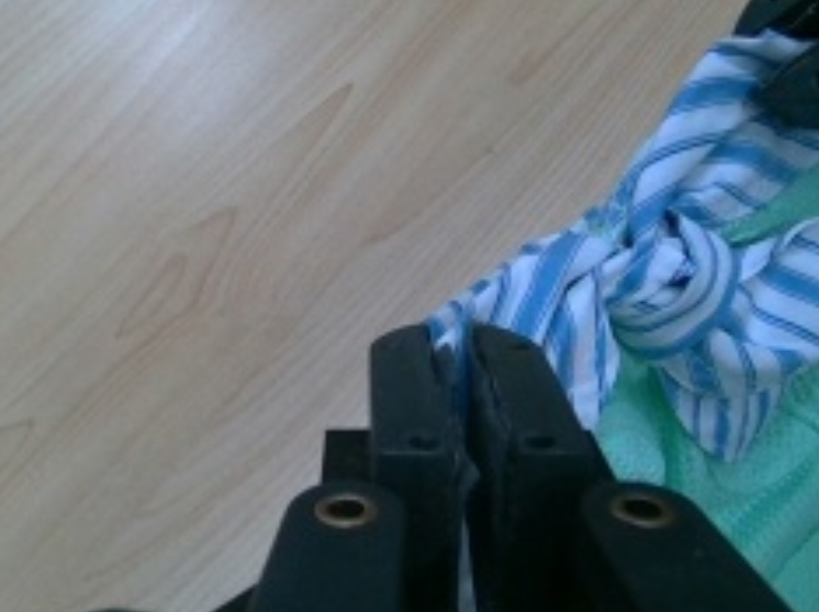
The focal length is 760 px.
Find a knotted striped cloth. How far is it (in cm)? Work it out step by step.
Location: (729, 316)
Endpoints: (623, 178), (804, 368)
Size in pixels = √((804 - 623)² + (368 - 178)²) = 262 px
Real size ≈ 4.9 cm
Depth = focal length · real size / size in pixels = 760 · 4.9 / 262 = 14.2 cm
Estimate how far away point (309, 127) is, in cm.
28.6
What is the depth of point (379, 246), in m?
0.261
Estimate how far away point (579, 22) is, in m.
0.304
